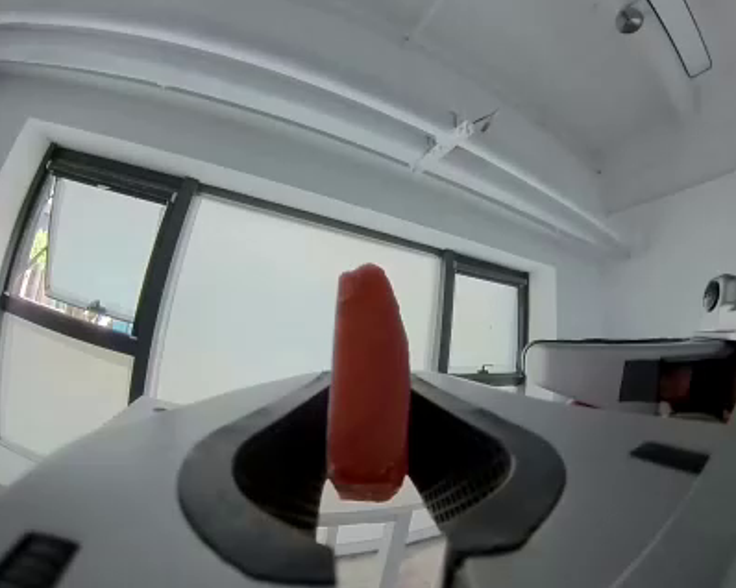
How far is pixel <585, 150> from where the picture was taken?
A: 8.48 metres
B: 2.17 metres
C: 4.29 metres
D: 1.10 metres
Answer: B
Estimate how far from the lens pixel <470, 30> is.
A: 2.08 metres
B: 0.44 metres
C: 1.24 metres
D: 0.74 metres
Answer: C
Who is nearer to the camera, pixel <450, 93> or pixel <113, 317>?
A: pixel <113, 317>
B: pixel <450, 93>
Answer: A
